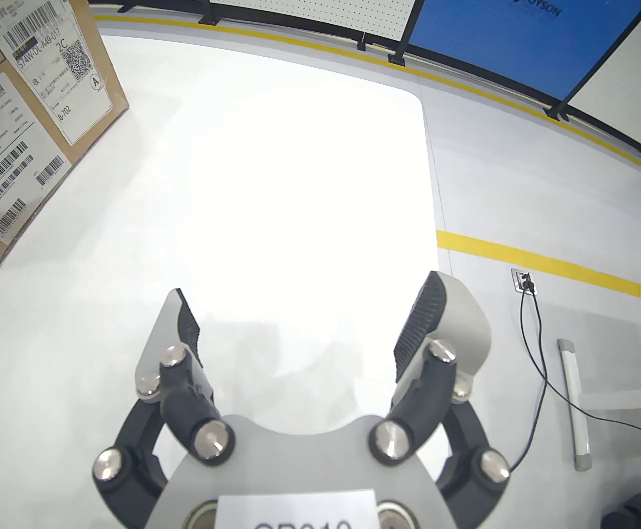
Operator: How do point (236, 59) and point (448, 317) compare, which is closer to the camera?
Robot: Point (448, 317) is in front.
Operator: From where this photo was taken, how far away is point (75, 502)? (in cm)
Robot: Looks like 13.1 centimeters.
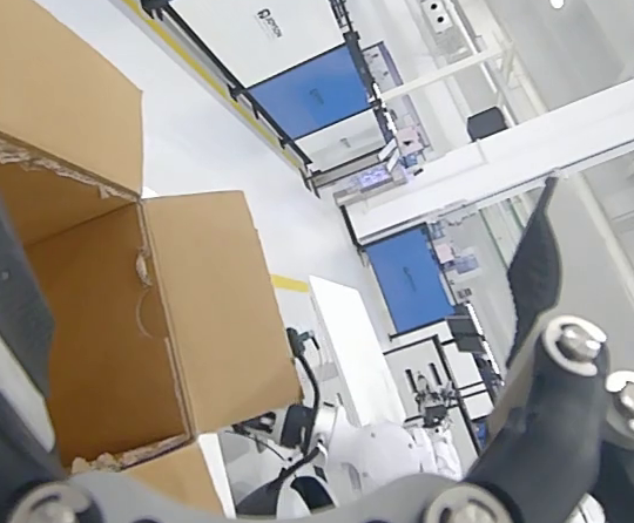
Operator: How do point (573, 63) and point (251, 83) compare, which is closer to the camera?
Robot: Point (251, 83) is in front.
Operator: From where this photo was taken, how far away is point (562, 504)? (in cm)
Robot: Looks like 7.5 centimeters.
